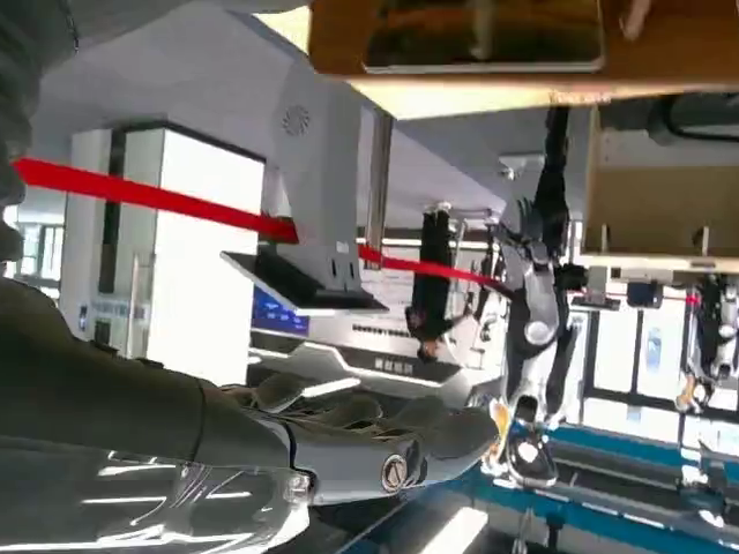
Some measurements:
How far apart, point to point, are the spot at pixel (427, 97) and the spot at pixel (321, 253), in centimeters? Estimated: 86.3 cm.
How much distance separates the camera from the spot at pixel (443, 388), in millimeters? 7595 mm from the camera.
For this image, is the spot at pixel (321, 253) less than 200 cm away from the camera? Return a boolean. true
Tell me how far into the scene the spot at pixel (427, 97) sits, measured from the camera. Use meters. Maybe 0.547 m.
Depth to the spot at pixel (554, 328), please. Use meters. Depth: 1.747 m.
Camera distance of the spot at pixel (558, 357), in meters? That's 1.866 m.
